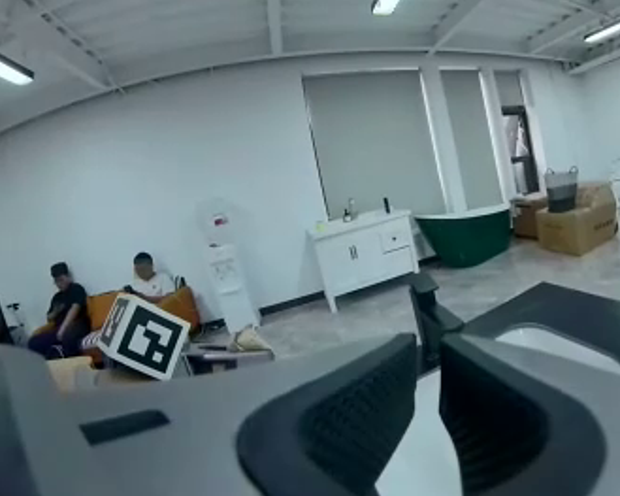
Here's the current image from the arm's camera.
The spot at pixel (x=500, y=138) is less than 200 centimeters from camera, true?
No.
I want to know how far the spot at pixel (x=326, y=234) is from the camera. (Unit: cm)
Somewhere near 271.3 centimeters.
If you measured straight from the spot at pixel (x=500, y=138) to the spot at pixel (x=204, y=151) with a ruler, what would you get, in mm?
About 3722 millimeters apart.
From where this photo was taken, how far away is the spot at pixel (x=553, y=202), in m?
Estimated at 2.117 meters.
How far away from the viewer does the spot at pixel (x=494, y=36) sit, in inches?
About 100.8 inches.
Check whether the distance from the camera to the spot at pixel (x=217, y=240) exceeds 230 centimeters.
Yes.
